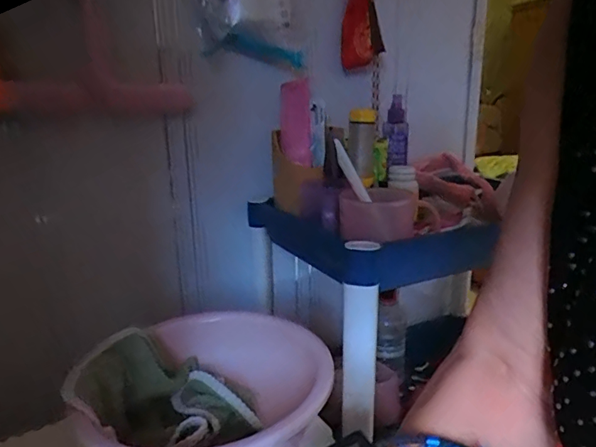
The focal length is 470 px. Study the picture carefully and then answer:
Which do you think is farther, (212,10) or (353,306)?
(212,10)

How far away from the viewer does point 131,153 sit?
2.148 feet

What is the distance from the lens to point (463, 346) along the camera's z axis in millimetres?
326

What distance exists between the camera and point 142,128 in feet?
2.088

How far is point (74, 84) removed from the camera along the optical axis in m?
0.627

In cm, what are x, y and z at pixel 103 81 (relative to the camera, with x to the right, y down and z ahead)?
(-30.3, -22.2, 73.7)

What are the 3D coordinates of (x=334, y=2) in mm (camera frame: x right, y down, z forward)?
(58, -352, 752)

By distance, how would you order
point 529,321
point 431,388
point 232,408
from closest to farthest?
point 529,321 < point 431,388 < point 232,408

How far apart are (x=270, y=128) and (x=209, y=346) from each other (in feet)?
1.373

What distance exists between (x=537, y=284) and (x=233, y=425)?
1.005 feet

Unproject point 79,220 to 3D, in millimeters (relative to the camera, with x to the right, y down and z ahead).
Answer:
(-313, -5, 675)

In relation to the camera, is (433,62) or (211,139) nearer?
(211,139)

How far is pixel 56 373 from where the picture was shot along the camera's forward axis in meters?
0.858

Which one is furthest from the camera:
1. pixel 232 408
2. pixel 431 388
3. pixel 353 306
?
pixel 353 306

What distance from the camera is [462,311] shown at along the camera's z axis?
102.7 cm

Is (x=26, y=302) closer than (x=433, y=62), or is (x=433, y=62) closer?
(x=26, y=302)

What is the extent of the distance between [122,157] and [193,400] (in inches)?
13.67

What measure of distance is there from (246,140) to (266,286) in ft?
0.803

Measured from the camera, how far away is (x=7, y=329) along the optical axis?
754mm

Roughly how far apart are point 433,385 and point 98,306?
0.676 meters

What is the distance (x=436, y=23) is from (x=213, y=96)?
434mm

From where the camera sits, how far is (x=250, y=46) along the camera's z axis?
654mm

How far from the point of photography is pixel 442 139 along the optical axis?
35.44 inches
